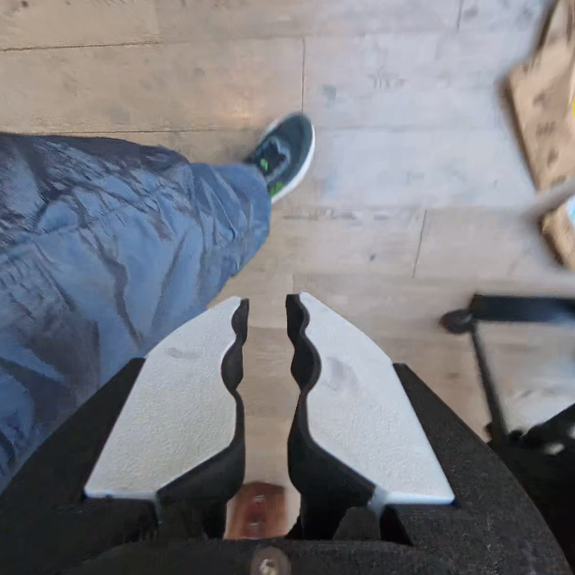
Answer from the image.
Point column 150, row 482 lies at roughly 6.0cm from the camera.
